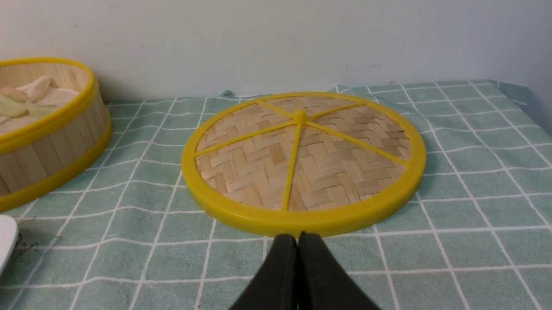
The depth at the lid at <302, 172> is 0.360 m.
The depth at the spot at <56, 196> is 0.400 m.
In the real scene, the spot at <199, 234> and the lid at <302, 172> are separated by 0.107 m, point to point.
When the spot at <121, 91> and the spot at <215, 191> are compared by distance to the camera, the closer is the spot at <215, 191>.
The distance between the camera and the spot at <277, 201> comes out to 0.340 m.
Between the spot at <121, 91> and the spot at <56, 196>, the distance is 0.217 m.
